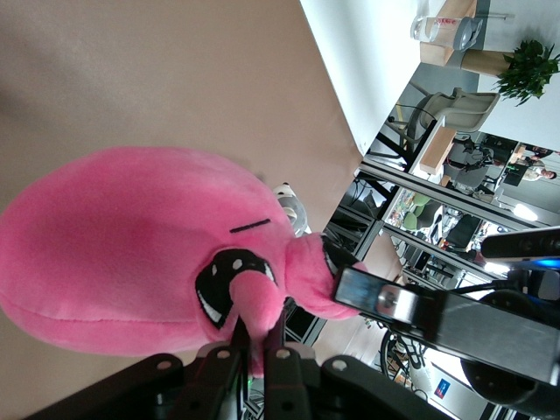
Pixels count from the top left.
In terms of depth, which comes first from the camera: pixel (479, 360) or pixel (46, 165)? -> Pixel (479, 360) is closer to the camera.
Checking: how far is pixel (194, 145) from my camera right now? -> It's roughly 606 millimeters from the lens.
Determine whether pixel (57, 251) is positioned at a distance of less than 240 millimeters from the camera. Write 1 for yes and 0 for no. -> 1
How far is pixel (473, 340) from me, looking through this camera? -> Looks like 197 millimeters.
